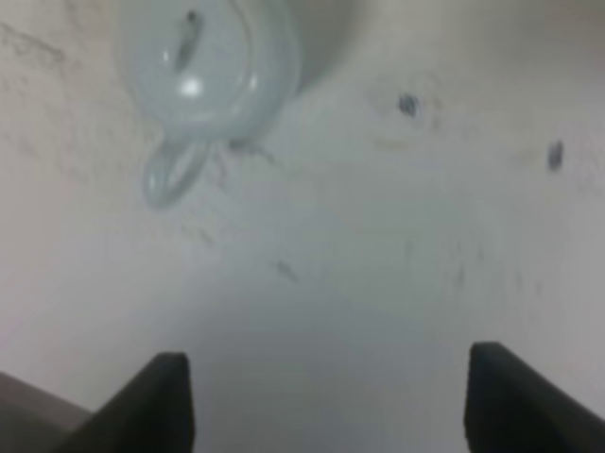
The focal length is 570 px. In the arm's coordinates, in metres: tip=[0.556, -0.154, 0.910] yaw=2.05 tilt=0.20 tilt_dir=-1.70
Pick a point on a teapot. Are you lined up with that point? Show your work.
Teapot: at (203, 61)
Going straight down, the gripper lands at: (365, 200)
Gap right in the image ≈ -0.055 m
Gap up in the image ≈ 0.065 m
Image right, in the arm's axes = (cos(yaw), sin(yaw)) = (cos(2.05), sin(2.05)) = (-0.461, 0.887)
Image up, in the arm's axes = (-sin(yaw), cos(yaw)) = (-0.887, -0.461)
Move = gap right * image right + gap up * image up = -0.055 * (-0.461, 0.887) + 0.065 * (-0.887, -0.461) = (-0.032, -0.079) m
Target = tip + move = (0.556, -0.154) + (-0.032, -0.079) = (0.524, -0.233) m
Length of the move = sqrt((-0.032)^2 + (-0.079)^2) = 0.085 m
Lined up (within 0.02 m)? 0.085 >= 0.02, so no
